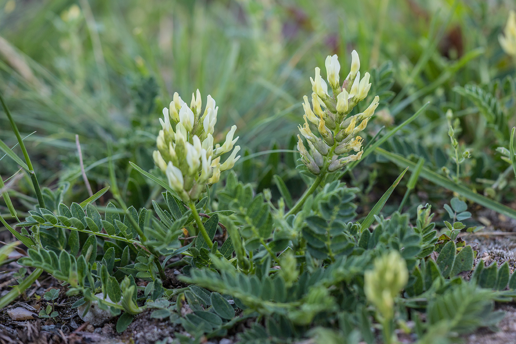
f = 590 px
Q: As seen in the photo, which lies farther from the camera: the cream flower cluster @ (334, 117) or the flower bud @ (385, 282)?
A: My answer is the cream flower cluster.
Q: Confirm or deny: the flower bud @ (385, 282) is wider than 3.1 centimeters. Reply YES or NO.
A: NO
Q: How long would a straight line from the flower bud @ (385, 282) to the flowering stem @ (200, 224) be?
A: Best guess: 7.5 centimeters.
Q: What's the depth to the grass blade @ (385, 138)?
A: It's 25.3 centimeters away.
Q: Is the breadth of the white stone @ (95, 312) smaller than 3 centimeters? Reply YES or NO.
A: YES
